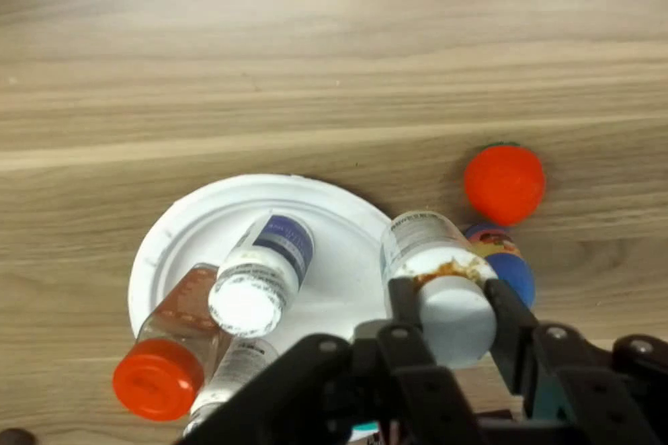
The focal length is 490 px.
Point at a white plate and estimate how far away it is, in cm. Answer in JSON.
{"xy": [193, 236], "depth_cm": 32.6}
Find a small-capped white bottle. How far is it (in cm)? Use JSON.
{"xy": [265, 267], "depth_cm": 26.1}
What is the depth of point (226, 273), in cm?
25.6
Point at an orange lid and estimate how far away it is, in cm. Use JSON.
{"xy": [160, 372], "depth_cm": 24.9}
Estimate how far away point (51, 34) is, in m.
0.293
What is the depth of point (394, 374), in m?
0.103
